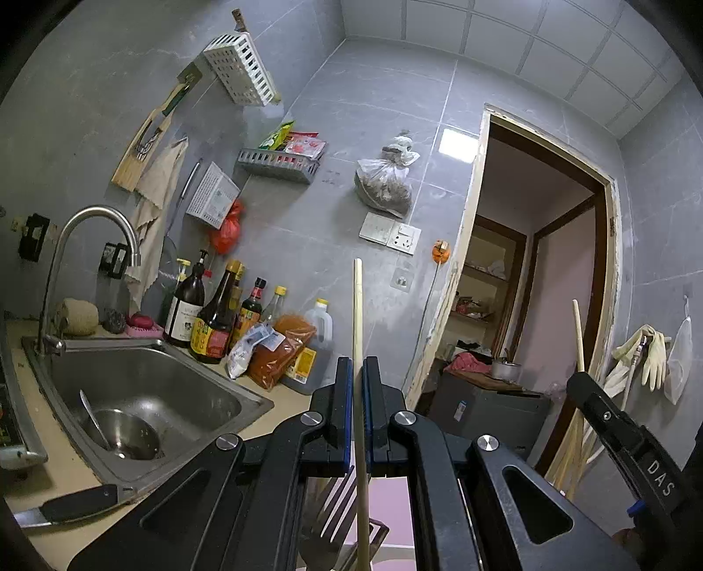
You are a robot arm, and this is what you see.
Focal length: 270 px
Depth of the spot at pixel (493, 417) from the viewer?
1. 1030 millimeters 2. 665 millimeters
1
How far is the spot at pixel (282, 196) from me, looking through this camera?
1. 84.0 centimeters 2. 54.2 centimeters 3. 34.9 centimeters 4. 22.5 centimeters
1
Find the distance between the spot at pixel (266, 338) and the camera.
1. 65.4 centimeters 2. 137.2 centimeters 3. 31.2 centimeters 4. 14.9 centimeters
1
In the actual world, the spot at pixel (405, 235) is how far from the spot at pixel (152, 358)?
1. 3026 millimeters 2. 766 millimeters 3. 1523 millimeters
2
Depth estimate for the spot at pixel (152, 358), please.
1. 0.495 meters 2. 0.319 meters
1
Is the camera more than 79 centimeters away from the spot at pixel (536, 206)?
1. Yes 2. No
1
